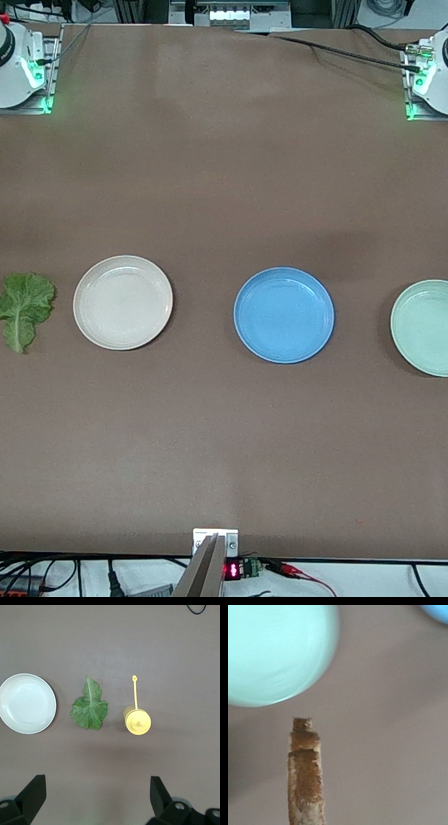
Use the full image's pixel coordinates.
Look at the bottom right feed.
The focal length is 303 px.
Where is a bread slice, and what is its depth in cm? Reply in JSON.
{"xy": [305, 788], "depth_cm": 14.8}
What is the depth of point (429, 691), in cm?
47.4
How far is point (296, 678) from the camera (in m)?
0.423
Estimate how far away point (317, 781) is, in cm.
15.4
